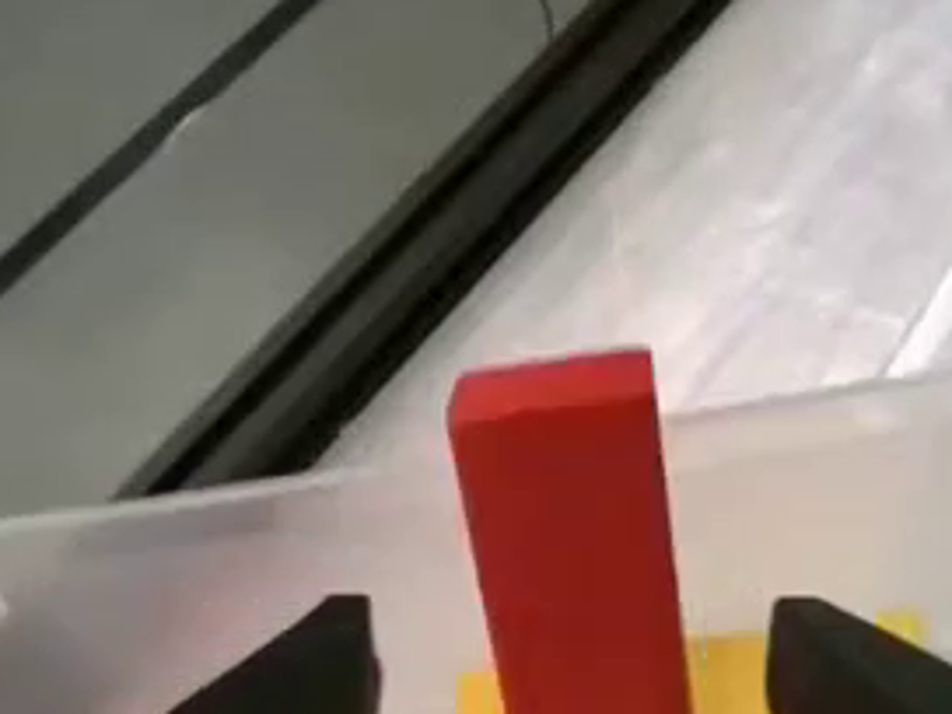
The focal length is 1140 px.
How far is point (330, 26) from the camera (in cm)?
189.4
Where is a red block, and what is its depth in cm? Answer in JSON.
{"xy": [554, 425], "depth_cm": 13.6}
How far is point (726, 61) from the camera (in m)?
0.29
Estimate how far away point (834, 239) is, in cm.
25.1
